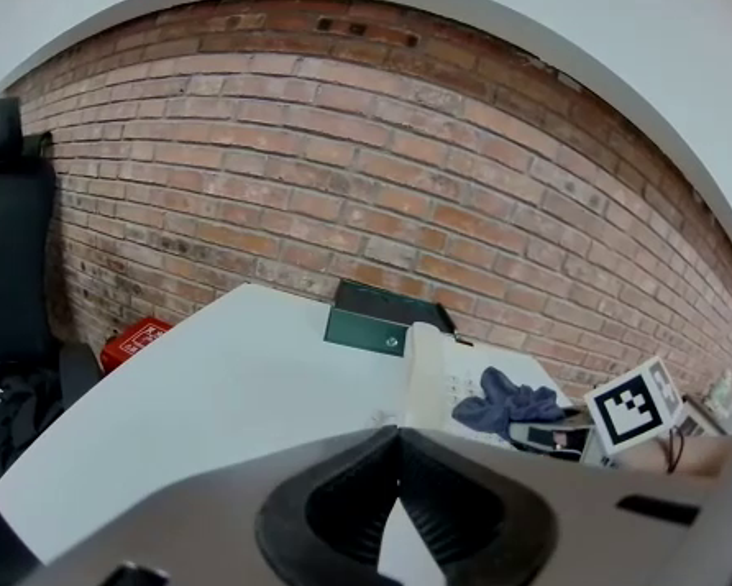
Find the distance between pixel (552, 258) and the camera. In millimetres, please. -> 507 millimetres.
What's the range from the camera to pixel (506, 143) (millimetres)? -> 443 millimetres.
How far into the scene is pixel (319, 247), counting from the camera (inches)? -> 22.3 inches.
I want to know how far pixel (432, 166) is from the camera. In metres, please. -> 0.482 metres.
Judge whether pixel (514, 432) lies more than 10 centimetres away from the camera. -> Yes.
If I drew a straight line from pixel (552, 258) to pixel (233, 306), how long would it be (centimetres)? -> 73.9 centimetres.
